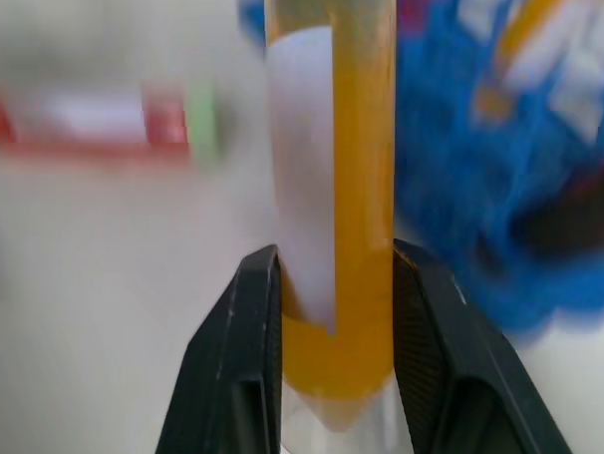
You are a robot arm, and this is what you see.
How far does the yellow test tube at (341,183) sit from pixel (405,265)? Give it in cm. 2.1 cm
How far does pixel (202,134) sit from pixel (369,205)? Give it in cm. 11.8 cm
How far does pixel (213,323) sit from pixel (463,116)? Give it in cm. 14.7 cm
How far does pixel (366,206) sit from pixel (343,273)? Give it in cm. 1.4 cm
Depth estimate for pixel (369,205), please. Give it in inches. 3.0 in
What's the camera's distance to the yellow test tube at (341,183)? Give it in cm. 7.2 cm
